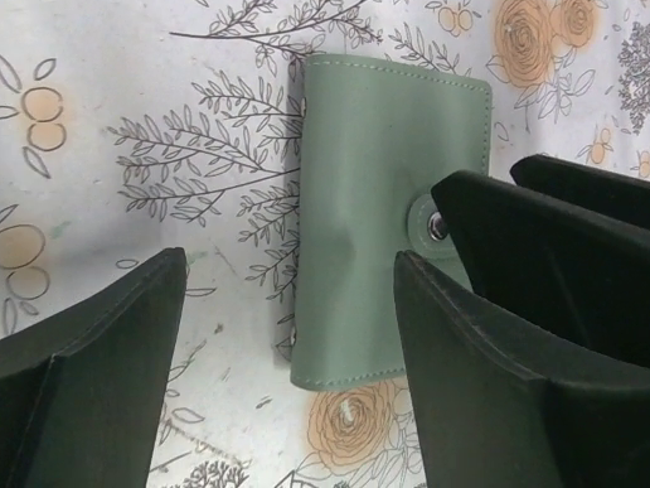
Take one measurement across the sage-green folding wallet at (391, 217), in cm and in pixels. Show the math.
Real size ≈ 10.3 cm
Edge pixels: (383, 378), (399, 65)
Size in the image = sqrt((399 - 383)^2 + (378 - 65)^2) = 313 px
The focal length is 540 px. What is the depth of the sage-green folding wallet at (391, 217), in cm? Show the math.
Distance from the camera = focal length * real size / size in the image = 540 * 10.3 / 313 = 17.8 cm
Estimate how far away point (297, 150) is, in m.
0.178
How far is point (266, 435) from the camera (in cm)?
17.8
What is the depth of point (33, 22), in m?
0.135
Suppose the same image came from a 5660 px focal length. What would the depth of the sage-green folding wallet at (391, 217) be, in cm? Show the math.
Distance from the camera = focal length * real size / size in the image = 5660 * 10.3 / 313 = 186.3 cm
